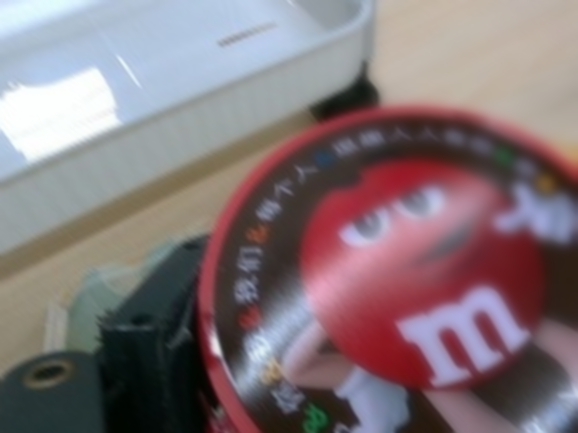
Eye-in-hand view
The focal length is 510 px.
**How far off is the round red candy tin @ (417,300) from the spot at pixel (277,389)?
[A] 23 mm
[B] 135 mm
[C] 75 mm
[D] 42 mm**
[A]

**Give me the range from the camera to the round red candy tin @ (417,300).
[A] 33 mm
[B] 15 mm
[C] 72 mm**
[C]

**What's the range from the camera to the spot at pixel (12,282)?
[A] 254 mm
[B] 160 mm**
[A]

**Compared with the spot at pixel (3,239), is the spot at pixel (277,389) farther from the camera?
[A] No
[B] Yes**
[A]

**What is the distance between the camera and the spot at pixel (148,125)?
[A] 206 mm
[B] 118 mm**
[A]

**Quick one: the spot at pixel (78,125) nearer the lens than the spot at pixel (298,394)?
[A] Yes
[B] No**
[B]

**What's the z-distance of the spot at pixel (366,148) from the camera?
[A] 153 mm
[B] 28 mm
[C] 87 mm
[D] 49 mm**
[C]

